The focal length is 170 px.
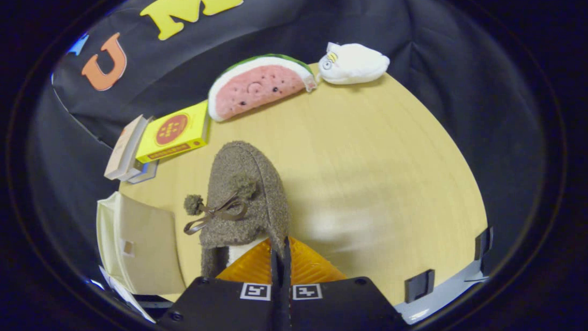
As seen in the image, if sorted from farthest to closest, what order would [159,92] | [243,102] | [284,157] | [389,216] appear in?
[159,92]
[243,102]
[284,157]
[389,216]

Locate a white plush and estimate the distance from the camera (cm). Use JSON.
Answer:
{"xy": [353, 64], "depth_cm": 33.8}

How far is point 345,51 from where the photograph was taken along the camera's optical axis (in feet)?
1.12

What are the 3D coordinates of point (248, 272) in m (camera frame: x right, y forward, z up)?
(-0.026, 0.080, -0.073)

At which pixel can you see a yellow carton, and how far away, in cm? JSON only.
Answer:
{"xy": [173, 132], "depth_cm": 41.0}

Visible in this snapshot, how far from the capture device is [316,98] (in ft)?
1.40

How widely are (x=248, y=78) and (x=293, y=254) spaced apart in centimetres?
42.0

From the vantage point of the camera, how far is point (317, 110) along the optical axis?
15.84 inches

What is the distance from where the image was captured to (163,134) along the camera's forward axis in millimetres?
411

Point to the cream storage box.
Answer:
(138, 245)

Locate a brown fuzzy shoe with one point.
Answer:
[246,191]

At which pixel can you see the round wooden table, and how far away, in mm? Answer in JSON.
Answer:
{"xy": [369, 180], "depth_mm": 278}

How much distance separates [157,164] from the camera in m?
0.45

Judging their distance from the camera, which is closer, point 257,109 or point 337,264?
point 337,264

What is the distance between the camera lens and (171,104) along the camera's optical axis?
59.8cm

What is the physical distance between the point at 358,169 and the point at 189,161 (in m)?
0.42

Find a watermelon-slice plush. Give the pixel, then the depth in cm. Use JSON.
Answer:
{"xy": [256, 87], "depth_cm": 37.7}

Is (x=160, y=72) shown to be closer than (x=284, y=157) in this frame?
No

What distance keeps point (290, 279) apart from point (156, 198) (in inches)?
19.48

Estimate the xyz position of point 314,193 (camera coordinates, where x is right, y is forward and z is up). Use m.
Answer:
(0.035, 0.289, -0.055)

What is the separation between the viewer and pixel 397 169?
273 millimetres

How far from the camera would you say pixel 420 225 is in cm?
20.5

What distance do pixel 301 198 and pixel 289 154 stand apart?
110 mm
